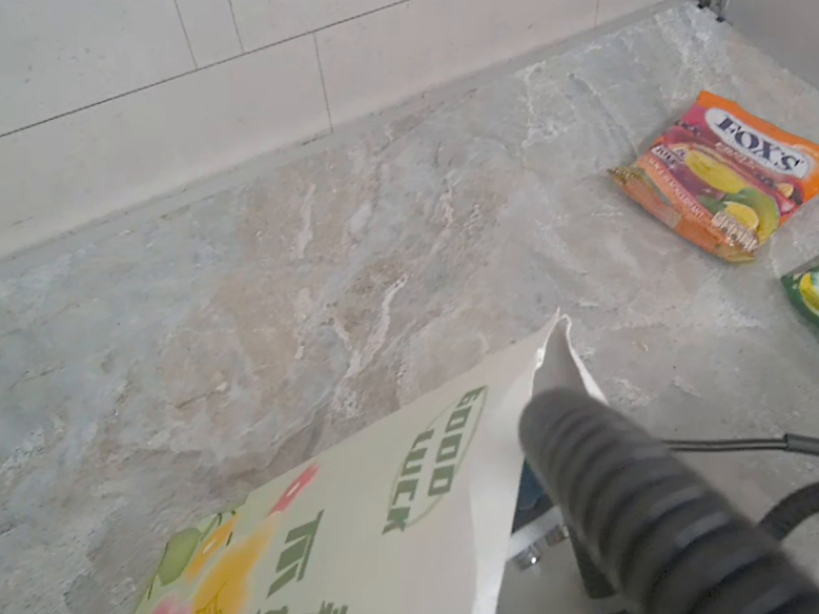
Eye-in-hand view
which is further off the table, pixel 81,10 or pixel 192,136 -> Pixel 81,10.
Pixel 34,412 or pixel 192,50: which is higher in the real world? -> Pixel 192,50.
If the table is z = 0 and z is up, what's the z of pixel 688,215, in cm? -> Around 2.5 centimeters.
